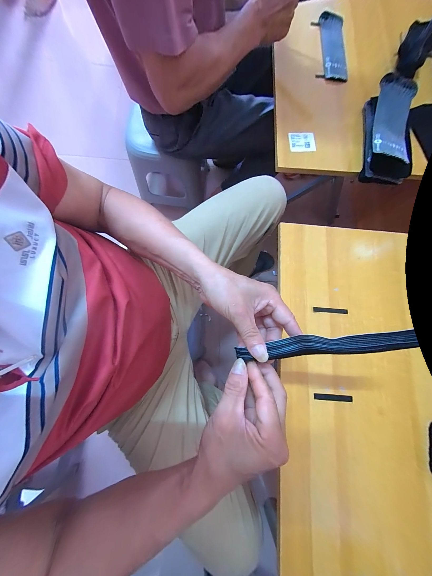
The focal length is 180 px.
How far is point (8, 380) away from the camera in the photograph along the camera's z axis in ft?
0.54

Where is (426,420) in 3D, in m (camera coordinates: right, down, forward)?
(0.378, 0.238, 0.329)

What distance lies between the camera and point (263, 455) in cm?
16.3

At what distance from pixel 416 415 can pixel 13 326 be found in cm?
59.9

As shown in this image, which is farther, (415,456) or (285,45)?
(285,45)

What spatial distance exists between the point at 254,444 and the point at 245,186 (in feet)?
1.45

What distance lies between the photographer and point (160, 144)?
21.88 inches

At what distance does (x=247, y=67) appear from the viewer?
1.619 feet

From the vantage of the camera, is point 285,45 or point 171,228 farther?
point 285,45

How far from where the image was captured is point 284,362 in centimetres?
33.3

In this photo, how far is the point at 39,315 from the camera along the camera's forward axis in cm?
18.0

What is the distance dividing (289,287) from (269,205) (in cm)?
18.2

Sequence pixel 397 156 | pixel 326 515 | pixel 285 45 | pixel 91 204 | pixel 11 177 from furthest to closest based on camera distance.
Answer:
pixel 285 45, pixel 397 156, pixel 326 515, pixel 91 204, pixel 11 177

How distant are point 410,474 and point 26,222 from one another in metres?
0.65

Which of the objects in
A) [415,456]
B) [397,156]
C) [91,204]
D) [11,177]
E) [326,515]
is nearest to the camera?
[11,177]

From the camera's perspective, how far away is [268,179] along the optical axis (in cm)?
41.7

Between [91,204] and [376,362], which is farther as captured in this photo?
[376,362]

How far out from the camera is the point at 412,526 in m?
0.30

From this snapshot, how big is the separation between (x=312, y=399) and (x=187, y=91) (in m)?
0.61

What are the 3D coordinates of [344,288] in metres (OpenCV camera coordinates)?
(0.260, 0.000, 0.371)

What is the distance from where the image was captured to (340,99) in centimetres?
47.9

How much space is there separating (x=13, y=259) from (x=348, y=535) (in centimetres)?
57.6

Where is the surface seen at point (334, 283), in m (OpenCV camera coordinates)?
(0.241, -0.009, 0.372)
